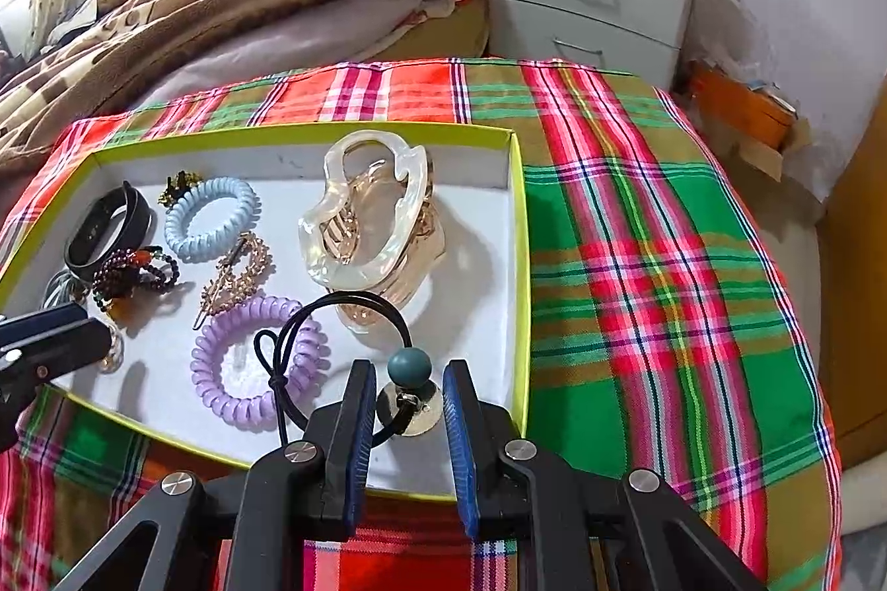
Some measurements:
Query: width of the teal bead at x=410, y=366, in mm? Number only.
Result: 13
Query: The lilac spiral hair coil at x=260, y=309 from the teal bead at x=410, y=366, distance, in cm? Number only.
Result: 7.0
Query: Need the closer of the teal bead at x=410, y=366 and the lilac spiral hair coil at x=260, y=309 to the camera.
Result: teal bead
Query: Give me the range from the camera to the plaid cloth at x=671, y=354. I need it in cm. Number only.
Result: 13.2
